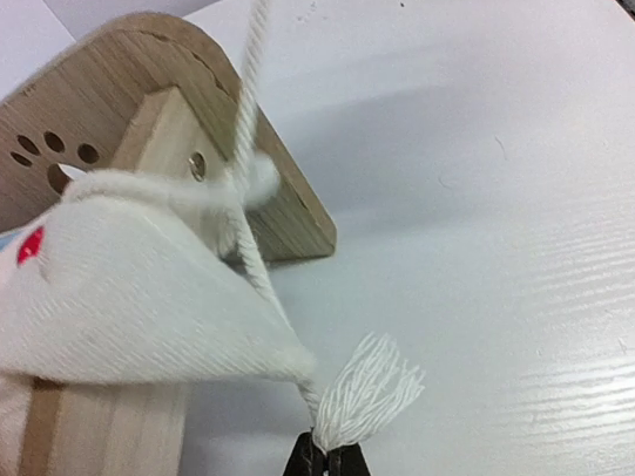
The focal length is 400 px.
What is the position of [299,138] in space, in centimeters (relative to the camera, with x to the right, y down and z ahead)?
(-1.2, -6.7, 26.7)

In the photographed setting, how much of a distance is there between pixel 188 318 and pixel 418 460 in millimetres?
120

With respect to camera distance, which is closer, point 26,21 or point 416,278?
point 416,278

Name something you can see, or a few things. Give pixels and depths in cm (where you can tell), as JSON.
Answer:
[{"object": "white cord", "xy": [364, 394]}, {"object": "footboard", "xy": [107, 124], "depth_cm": 13.3}]

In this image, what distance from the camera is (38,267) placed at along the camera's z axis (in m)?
0.075

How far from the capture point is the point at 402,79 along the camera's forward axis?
0.863ft

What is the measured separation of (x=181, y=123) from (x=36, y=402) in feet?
0.293

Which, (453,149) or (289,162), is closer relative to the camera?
(289,162)

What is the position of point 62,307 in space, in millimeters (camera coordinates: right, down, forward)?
(-51, 14, 68)

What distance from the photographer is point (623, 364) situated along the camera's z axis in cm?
12.8

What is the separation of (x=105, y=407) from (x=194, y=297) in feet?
0.106

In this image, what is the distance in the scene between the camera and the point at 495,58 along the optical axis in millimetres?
243

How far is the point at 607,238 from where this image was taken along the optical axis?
0.156 metres

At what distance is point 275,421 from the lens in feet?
0.569

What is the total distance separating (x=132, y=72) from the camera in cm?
11.2

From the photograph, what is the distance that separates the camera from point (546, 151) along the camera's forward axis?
0.632 ft

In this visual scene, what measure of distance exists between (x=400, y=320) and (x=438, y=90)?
0.157 meters

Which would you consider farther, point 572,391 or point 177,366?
point 572,391
